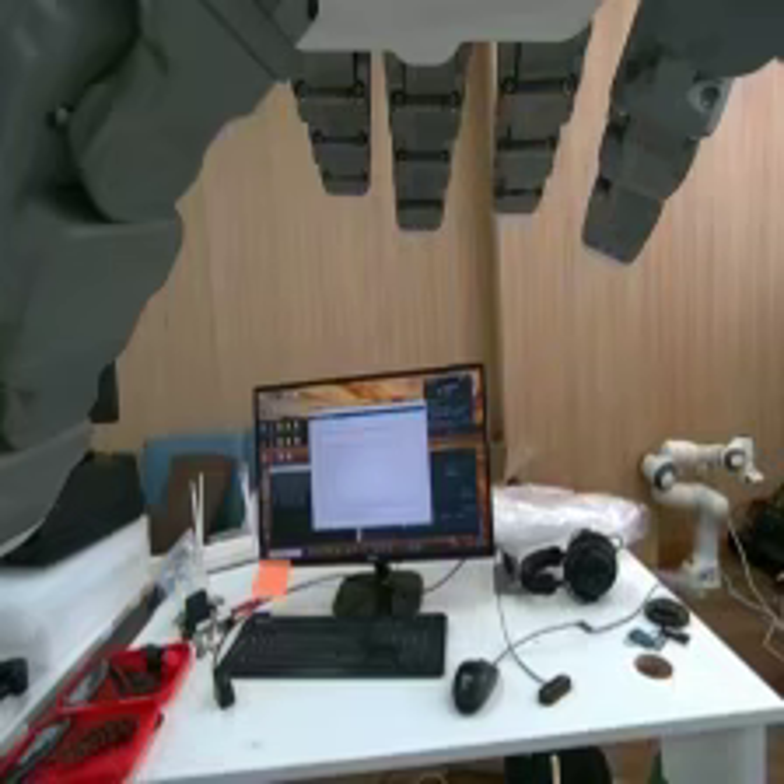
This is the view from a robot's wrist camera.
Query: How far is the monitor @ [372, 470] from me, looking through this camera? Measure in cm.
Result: 108.4 cm
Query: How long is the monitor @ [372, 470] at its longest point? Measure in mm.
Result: 521 mm
